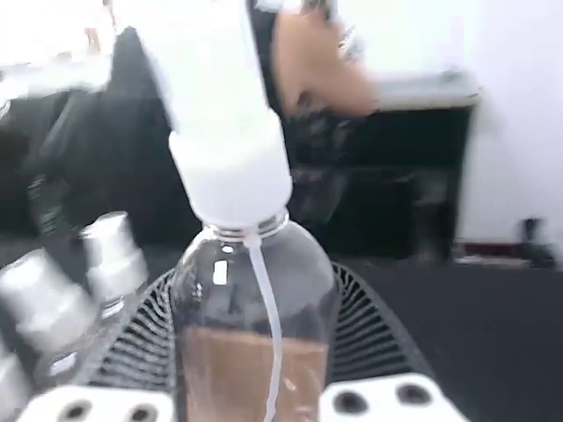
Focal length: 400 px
which of the spot at x=528, y=353 and the spot at x=402, y=274 does the camera see from farther away
The spot at x=402, y=274
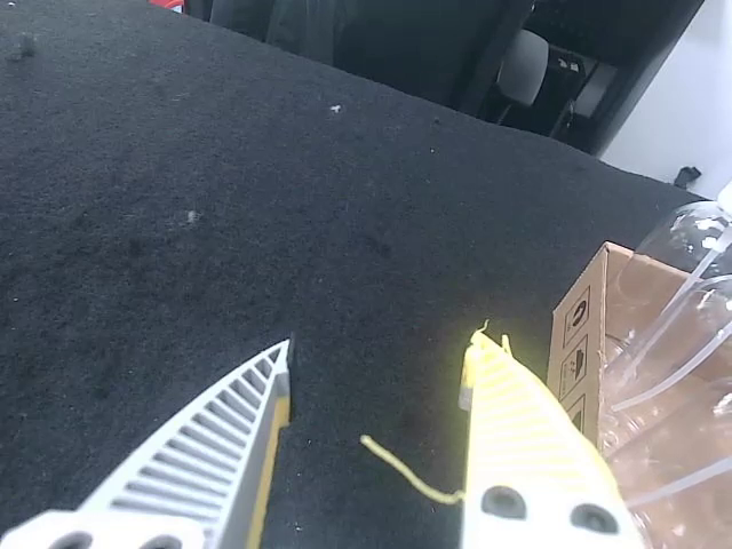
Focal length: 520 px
which of the spot at x=260, y=170 and the spot at x=114, y=345 does the camera see from farther away
The spot at x=260, y=170
